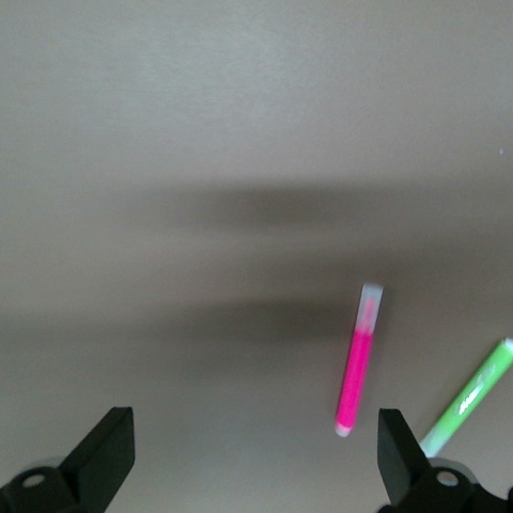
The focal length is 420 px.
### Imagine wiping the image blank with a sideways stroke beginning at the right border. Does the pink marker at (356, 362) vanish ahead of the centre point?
Yes

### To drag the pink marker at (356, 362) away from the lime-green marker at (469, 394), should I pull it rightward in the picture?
No

